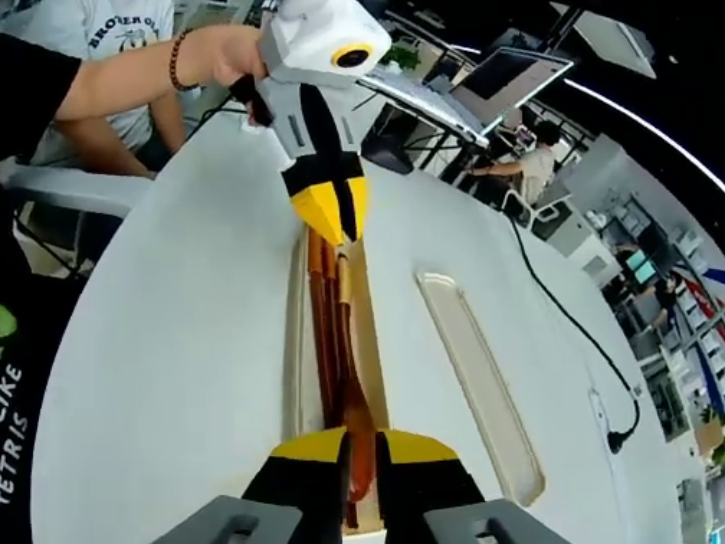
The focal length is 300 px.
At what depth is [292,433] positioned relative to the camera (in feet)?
0.476

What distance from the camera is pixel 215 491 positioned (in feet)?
0.341

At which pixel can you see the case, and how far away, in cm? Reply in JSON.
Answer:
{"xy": [343, 344], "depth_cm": 19.4}

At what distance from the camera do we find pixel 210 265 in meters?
0.194

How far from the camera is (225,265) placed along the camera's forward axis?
0.200 metres

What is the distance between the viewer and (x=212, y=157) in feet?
0.915

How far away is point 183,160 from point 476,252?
1.289 ft

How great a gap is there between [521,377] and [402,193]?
29.3 centimetres

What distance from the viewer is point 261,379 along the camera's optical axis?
159 mm

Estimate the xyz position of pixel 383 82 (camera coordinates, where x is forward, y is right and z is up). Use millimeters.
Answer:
(434, 33, 315)

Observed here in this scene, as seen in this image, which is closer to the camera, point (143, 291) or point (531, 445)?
point (143, 291)

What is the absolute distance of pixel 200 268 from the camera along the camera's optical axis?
0.188m

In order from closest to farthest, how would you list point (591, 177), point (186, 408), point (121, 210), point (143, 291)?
1. point (186, 408)
2. point (143, 291)
3. point (121, 210)
4. point (591, 177)

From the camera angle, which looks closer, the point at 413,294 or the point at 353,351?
the point at 353,351

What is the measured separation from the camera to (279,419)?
0.148m

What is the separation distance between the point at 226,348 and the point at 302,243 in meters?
0.117

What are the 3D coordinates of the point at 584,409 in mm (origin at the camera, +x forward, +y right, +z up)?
(301, 304, -182)

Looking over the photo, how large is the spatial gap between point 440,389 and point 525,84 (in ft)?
1.785
